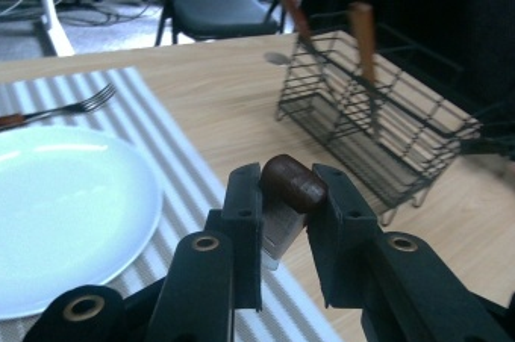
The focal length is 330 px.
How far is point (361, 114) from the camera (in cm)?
50.5
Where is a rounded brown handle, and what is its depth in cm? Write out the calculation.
Pixel: (294, 183)
Opposite edges: (266, 166), (322, 202)
Size in the image = sqrt((322 - 266)**2 + (202 - 166)**2) = 67 px
Real size ~ 1.9 cm
Depth = focal length * real size / size in the image = 330 * 1.9 / 67 = 9.4 cm
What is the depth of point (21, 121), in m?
0.357
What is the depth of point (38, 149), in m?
0.330
